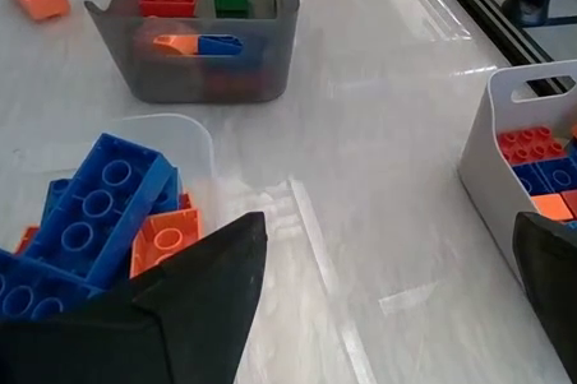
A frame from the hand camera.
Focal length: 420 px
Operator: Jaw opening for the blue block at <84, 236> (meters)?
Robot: roughly 0.037 m
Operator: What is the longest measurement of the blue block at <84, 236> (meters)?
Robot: 0.063 m or so.
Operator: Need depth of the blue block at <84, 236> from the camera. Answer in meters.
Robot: About 0.185 m.
